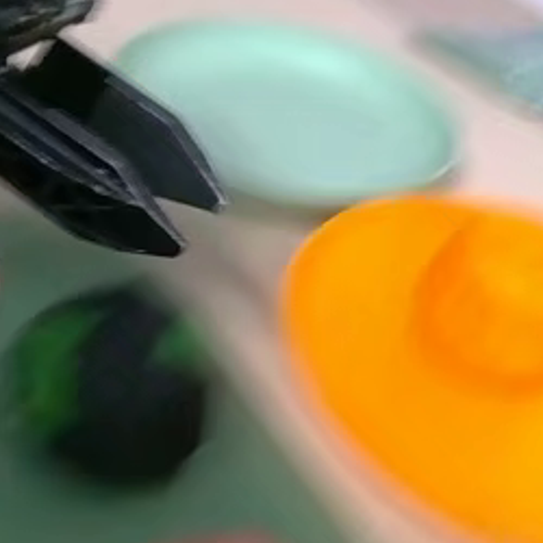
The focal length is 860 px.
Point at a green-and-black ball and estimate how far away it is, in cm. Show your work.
Pixel: (109, 372)
Edge pixels: (53, 457), (174, 312)
Span in pixels = √((174 − 53)² + (457 − 312)²) = 189 px
Actual span ≈ 5.3 cm
Distance = focal length × actual span / span in pixels = 860 × 5.3 / 189 = 24.1 cm
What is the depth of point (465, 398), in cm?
32.3
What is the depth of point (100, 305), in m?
0.24
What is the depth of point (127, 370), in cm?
23.5
